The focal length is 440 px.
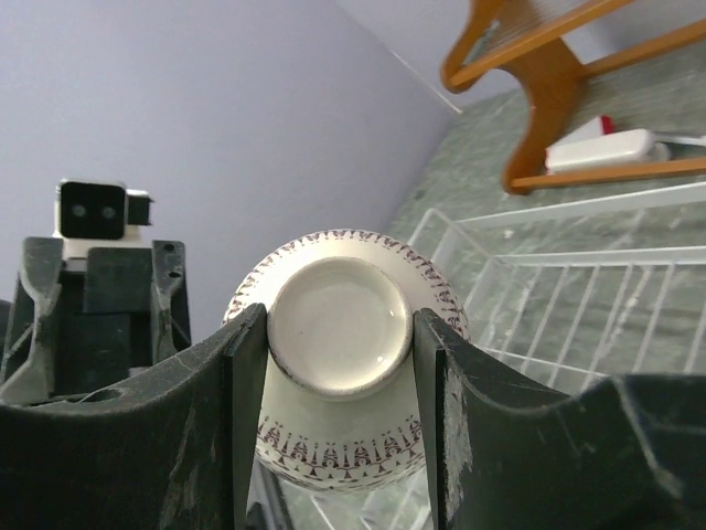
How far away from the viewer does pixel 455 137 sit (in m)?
0.786

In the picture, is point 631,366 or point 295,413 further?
point 631,366

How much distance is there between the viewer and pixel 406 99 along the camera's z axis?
0.827 meters

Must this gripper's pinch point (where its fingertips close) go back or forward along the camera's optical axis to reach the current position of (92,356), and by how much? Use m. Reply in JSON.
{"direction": "forward", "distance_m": 0.090}

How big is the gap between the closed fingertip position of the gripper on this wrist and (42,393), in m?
0.180

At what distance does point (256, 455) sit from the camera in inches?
6.10

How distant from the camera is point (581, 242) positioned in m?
0.408

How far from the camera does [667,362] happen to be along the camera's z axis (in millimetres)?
290

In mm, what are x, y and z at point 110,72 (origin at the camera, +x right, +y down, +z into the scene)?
(-377, -285, 647)

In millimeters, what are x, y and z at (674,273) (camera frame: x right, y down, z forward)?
(234, 9, 320)

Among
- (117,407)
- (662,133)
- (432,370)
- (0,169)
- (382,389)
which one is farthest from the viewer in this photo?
(0,169)

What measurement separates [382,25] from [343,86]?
121 mm

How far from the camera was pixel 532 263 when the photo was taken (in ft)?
1.284

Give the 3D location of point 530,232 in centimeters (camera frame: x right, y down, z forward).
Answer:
(18.6, -3.2, 47.7)

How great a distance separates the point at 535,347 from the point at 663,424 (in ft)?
1.255

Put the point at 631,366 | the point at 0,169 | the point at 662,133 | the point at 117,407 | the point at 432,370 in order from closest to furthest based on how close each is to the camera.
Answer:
the point at 117,407 < the point at 432,370 < the point at 631,366 < the point at 662,133 < the point at 0,169

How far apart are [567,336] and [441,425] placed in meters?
0.306

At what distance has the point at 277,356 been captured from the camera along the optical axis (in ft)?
0.461

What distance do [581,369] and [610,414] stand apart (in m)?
0.343

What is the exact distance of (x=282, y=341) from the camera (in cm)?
14.3

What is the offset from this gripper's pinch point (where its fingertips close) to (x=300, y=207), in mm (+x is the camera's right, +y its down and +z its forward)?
(-105, -115, 627)

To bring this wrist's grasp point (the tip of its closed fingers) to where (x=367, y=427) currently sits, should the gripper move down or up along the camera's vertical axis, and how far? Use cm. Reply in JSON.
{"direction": "down", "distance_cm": 3.8}

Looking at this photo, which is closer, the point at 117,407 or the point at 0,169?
the point at 117,407

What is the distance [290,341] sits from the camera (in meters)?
0.144

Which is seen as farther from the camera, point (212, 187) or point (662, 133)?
point (212, 187)

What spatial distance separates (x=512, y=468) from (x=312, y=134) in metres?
0.765
